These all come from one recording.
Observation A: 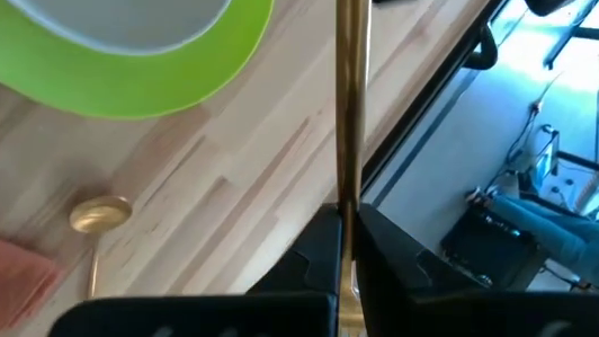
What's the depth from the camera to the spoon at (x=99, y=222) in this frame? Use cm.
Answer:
34.0 cm.
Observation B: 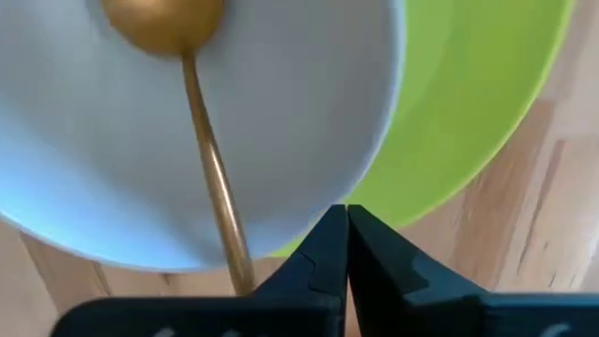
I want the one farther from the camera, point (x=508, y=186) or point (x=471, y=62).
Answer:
Point (x=508, y=186).
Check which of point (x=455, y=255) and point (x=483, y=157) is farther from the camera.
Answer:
Point (x=455, y=255).
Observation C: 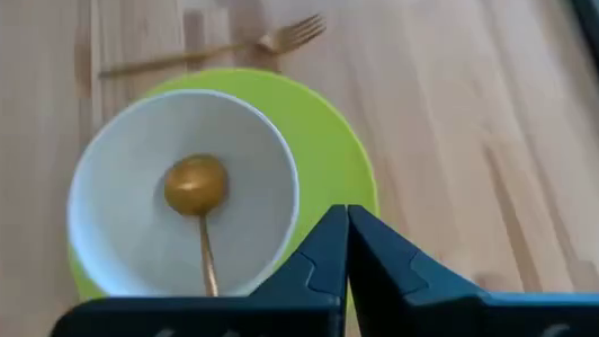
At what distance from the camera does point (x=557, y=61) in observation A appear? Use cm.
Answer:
300.1 cm.
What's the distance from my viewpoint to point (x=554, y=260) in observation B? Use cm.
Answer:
23.9 cm.
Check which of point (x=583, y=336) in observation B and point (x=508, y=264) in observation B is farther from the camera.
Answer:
Point (x=508, y=264) in observation B.
